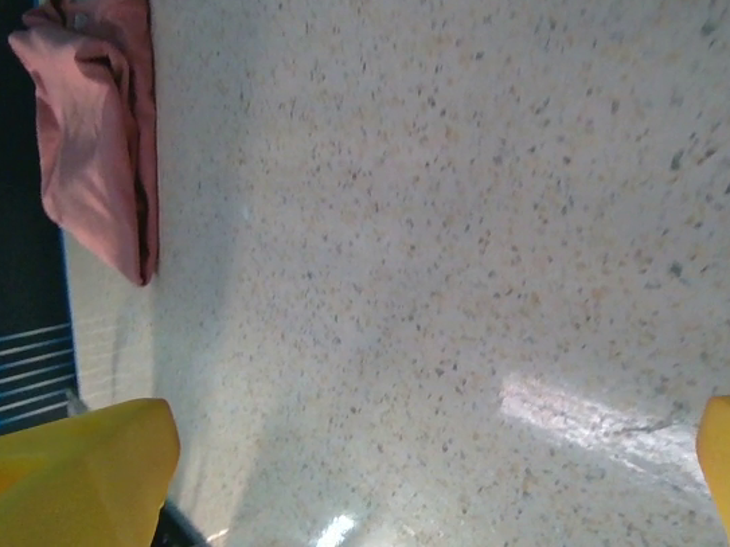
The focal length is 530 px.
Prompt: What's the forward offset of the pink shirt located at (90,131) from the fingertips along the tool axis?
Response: I'd say 349 mm.

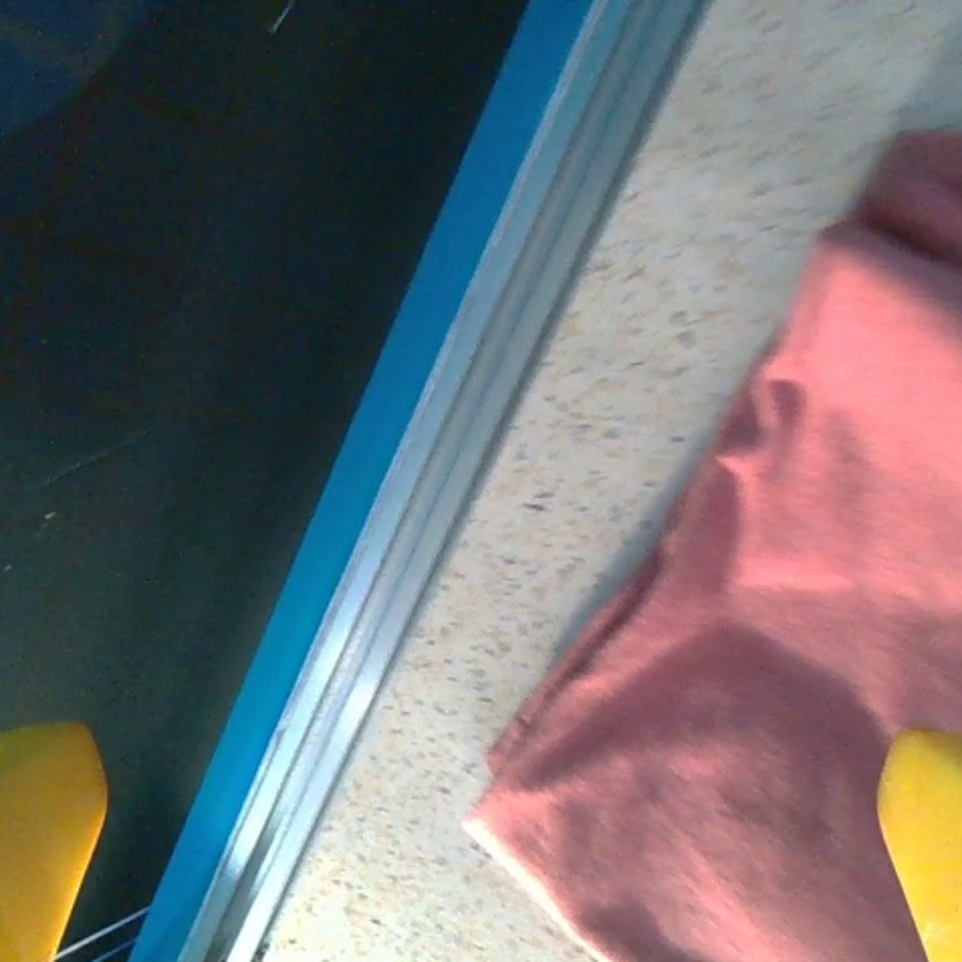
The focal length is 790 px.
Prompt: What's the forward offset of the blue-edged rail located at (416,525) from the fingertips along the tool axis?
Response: I'd say 171 mm.

